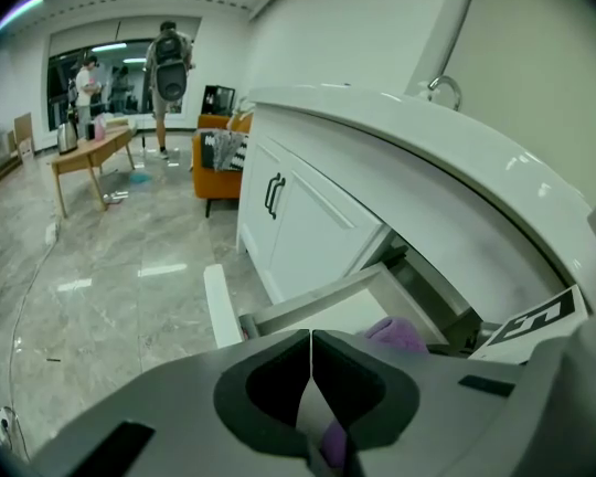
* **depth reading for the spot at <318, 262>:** 337 millimetres.
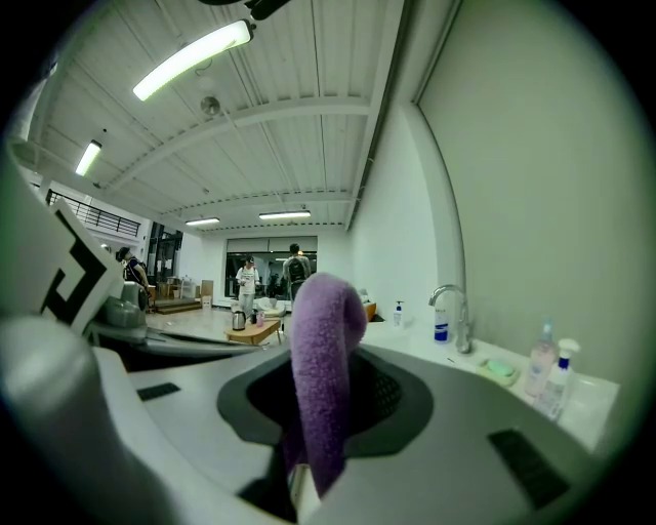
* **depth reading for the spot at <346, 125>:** 1503 millimetres.
